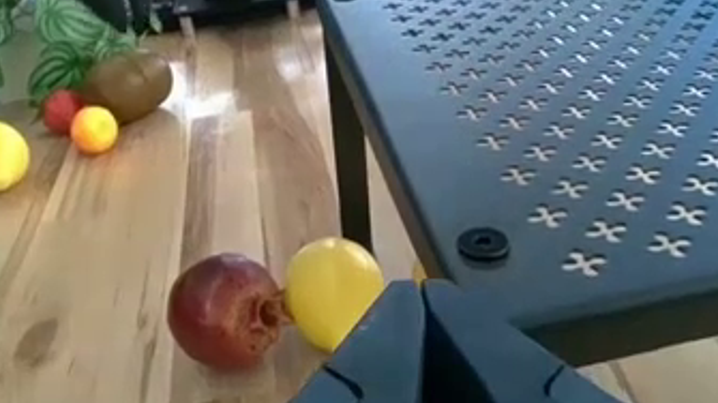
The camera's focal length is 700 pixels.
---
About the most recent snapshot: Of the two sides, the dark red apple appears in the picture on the left.
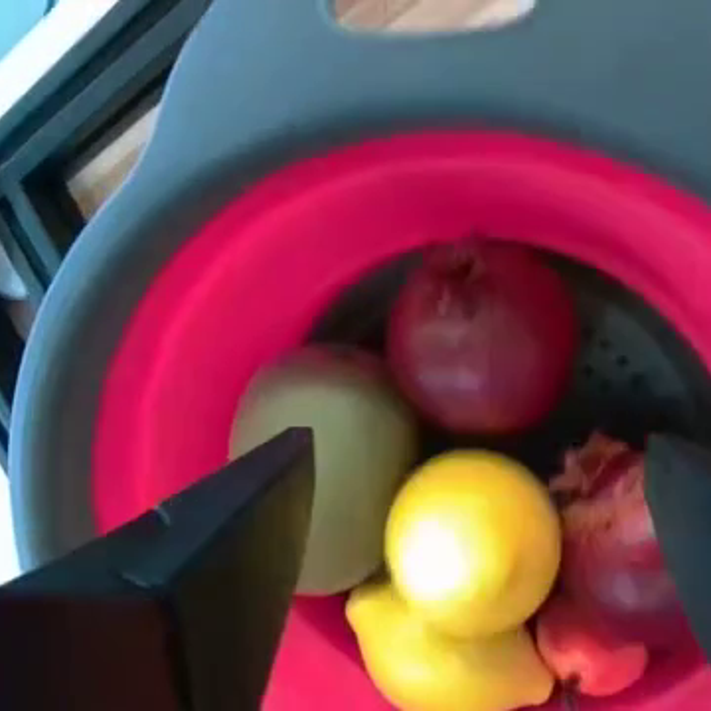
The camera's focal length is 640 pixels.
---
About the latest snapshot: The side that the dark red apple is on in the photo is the right.
